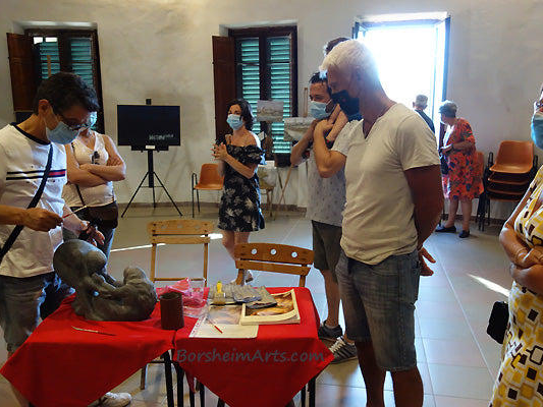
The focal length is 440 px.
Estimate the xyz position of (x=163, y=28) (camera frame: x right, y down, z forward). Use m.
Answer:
(-1.76, -2.85, 7.25)

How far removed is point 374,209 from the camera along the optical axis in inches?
63.8

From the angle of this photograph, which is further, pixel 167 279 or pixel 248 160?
pixel 248 160

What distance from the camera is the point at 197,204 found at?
779 centimetres

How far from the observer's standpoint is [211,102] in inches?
289

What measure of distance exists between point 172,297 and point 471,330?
236 centimetres

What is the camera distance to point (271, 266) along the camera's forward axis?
93.1 inches

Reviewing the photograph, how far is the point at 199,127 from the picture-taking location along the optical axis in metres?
7.46

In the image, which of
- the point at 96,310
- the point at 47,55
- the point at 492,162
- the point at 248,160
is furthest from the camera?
the point at 47,55

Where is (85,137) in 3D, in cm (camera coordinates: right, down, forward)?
(-120, -42, 288)

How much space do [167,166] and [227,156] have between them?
14.5 ft

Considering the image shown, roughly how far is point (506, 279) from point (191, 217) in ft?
14.9

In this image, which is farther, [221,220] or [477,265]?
[477,265]

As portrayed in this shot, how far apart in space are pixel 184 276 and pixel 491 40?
506 centimetres

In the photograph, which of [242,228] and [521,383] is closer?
[521,383]

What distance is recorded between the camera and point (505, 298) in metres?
3.61

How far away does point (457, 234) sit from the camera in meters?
5.75

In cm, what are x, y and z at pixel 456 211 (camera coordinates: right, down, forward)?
(254, 10, 602)

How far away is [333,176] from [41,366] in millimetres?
1678

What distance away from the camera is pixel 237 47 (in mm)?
7272

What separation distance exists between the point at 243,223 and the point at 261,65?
14.1ft

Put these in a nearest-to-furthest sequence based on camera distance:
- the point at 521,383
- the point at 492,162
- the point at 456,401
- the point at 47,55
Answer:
the point at 521,383 < the point at 456,401 < the point at 492,162 < the point at 47,55

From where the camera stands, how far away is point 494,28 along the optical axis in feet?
19.3
